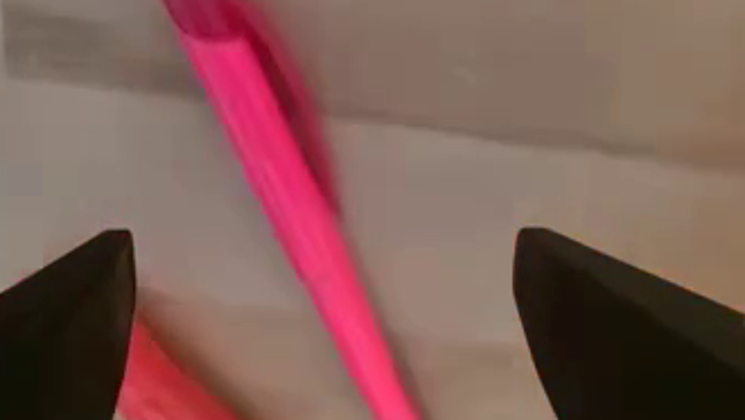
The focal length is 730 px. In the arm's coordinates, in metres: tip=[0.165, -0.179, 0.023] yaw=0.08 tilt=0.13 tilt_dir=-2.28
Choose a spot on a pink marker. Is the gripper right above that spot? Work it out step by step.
Pink marker: pixel (177, 416)
Where the gripper would land: (335, 157)
Error right in the picture: about -0.033 m
Error up in the picture: about -0.059 m
Picture right, in the arm's axes = (cos(yaw), sin(yaw)) = (cos(0.08), sin(0.08)) = (0.997, 0.080)
Picture up, in the arm's axes = (-sin(yaw), cos(yaw)) = (-0.080, 0.997)
Move = error right * picture right + error up * picture up = -0.033 * (0.997, 0.080) + (-0.059) * (-0.080, 0.997) = (-0.028, -0.061) m
New position = tip + move = (0.165, -0.179) + (-0.028, -0.061) = (0.137, -0.240) m
Length of the move = sqrt((-0.028)^2 + (-0.061)^2) = 0.067 m
Lined up (within 0.02 m)? 0.067 >= 0.02, so no
